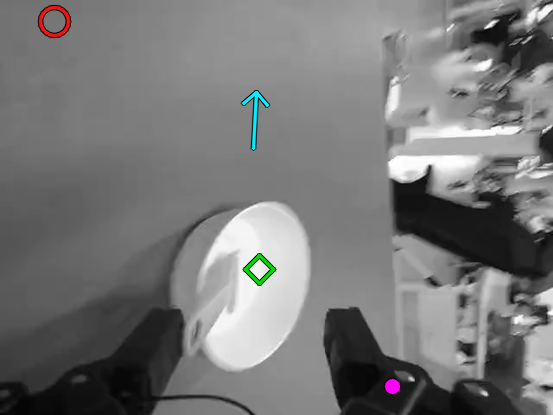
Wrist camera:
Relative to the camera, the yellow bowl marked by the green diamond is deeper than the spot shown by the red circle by thirteen centimetres.
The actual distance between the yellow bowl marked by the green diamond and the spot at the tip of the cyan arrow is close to fifteen centimetres.
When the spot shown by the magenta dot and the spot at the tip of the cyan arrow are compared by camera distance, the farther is the spot at the tip of the cyan arrow.
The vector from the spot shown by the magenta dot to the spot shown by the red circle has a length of twenty-two centimetres.
